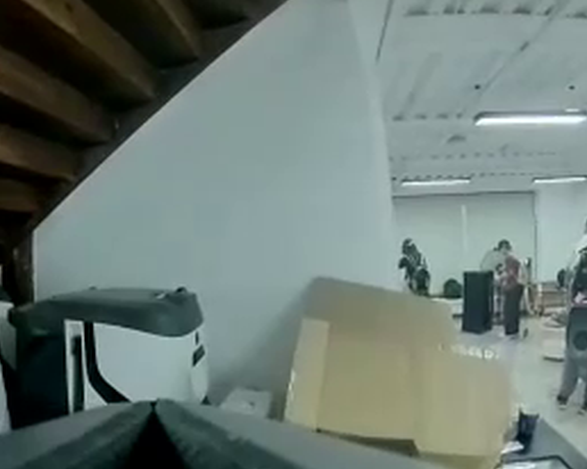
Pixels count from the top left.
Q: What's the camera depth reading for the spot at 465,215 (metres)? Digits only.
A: 6.22
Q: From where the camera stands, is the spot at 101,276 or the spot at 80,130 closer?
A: spot at 80,130
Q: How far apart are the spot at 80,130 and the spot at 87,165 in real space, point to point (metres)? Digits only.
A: 0.26
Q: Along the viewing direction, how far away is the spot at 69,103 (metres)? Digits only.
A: 1.05
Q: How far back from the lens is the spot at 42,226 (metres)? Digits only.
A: 1.43
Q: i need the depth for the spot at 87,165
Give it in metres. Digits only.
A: 1.38
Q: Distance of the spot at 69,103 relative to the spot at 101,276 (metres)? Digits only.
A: 0.82
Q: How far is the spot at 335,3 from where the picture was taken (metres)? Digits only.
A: 1.45
